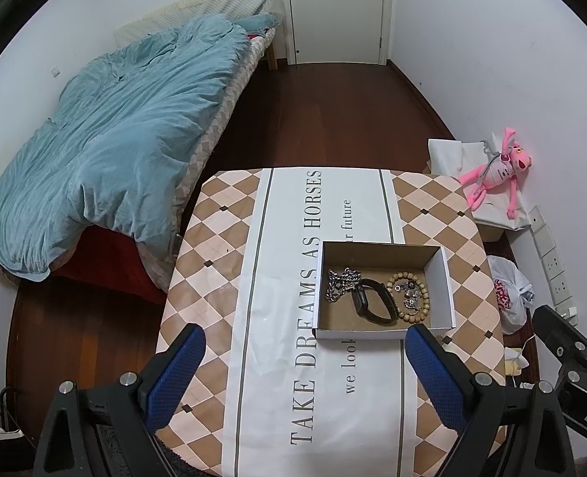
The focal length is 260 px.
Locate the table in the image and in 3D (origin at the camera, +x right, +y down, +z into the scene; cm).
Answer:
(227, 261), at (-11.1, 3.8, 41.7)

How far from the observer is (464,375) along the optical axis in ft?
0.21

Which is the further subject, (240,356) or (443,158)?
(443,158)

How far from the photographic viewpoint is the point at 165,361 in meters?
0.08

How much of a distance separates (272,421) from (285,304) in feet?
0.57

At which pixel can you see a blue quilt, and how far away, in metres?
(108, 145), 0.397 metres

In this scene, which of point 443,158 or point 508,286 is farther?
point 443,158

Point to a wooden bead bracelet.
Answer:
[424,298]

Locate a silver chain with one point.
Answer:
(341, 282)

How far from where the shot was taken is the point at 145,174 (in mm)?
412

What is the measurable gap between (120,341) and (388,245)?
1.03 meters

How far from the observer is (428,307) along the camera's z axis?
1.094 ft

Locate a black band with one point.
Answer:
(374, 303)

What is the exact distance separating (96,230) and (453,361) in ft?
2.06

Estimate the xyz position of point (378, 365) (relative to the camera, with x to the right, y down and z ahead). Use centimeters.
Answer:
(11.7, 17.6, 30.6)

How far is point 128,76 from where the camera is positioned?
3.526ft

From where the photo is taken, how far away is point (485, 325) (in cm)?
30.8

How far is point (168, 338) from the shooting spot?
1.148 ft

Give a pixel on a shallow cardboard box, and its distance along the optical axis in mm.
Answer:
(445, 278), 297 mm

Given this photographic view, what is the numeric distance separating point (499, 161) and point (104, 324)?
1.71m

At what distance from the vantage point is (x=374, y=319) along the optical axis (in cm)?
33.2

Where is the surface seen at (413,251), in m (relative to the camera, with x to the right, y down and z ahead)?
(0.171, 0.017, 0.335)

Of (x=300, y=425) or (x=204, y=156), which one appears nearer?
(x=300, y=425)
